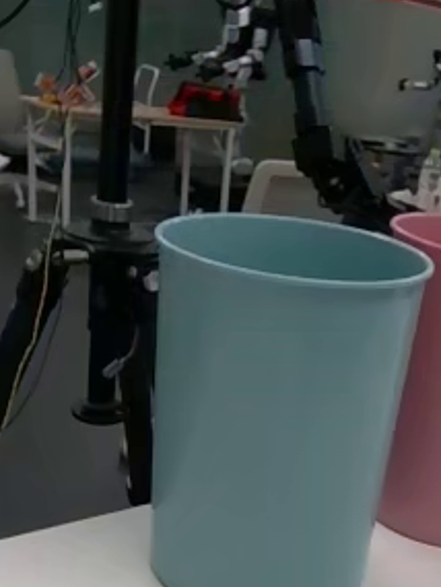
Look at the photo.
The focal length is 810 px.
Point (174, 369) vs point (165, 174): is the first one farther from the camera?
A) No B) Yes
Answer:
A)
Point (439, 553) vs point (363, 25): is the first one farther from the camera?
A) No B) Yes
Answer:
A)
Point (299, 474) vs point (429, 200): is the first one farther from the camera?
A) No B) Yes
Answer:
A)
Quick check: how far is point (439, 553) from point (17, 157)?
A) 13.5 feet B) 19.1 feet
Answer:
B)
Need depth of point (17, 157) from the camera.
A) 13.4 feet B) 19.9 feet
Answer:
B)
Roughly how far is point (429, 200) from point (174, 369) in the actual scene?
A) 7.6 feet B) 4.3 feet
Answer:
A)
